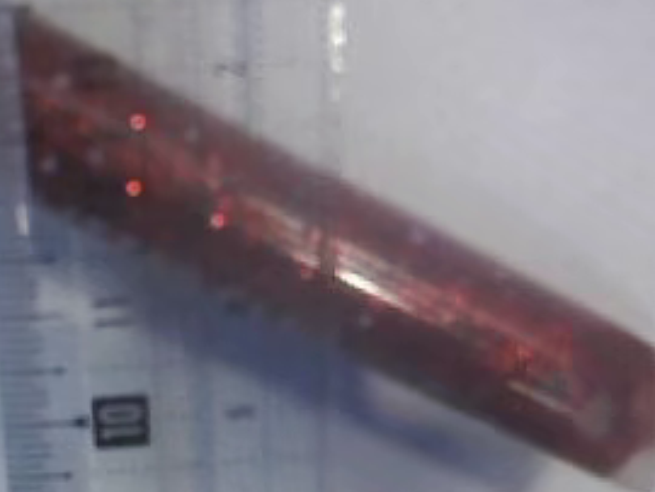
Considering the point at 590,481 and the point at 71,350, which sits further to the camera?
the point at 590,481

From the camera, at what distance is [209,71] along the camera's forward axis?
102mm

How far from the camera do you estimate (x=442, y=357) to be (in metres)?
0.108

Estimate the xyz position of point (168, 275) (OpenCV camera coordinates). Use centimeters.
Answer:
(-1.4, 0.2, 10.3)

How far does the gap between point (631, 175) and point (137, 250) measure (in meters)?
0.048

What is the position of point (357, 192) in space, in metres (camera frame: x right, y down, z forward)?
(0.003, -0.005, 0.106)

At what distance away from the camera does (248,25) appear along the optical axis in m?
0.105

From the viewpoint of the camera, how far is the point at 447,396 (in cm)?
11.2

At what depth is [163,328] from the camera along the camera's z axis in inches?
4.15

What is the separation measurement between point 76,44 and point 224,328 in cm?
2.8

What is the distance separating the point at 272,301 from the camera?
106 mm

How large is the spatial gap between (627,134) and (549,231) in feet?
0.036

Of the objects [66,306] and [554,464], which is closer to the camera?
[66,306]

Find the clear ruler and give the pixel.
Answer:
(163, 398)

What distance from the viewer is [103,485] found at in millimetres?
109

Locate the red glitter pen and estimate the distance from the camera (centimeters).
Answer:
[209,214], 10.0 centimeters

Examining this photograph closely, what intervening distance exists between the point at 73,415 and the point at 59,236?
0.017 m

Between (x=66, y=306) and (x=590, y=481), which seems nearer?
(x=66, y=306)

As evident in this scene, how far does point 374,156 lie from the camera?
0.112m
